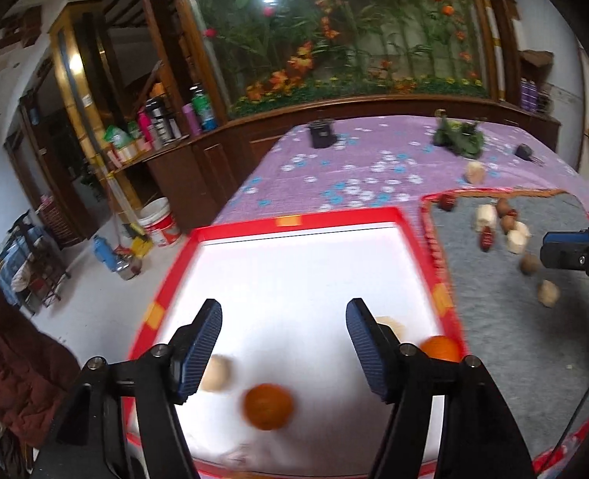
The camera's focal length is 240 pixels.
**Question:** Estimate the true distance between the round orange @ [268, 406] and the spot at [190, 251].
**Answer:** They're about 8.3 in apart.

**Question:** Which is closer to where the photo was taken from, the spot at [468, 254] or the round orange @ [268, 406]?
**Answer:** The round orange @ [268, 406] is in front.

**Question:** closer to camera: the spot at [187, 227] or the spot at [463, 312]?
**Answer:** The spot at [463, 312].

